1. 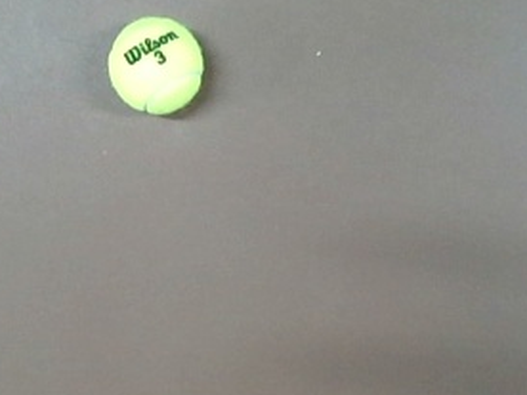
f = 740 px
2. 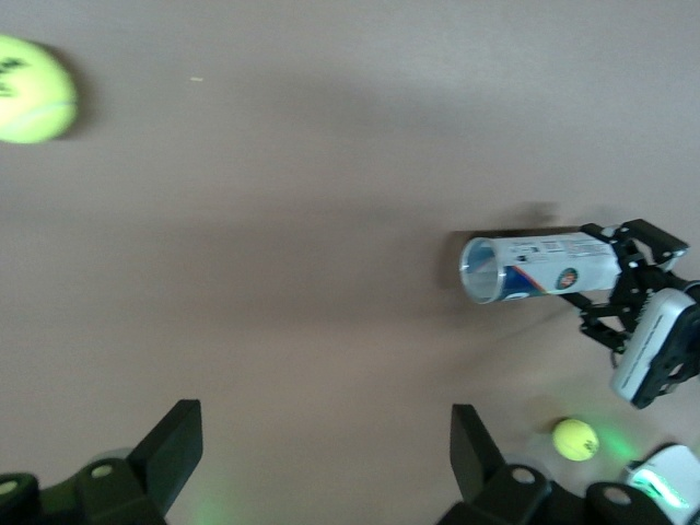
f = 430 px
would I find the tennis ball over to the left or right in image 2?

Left.

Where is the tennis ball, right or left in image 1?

Left.

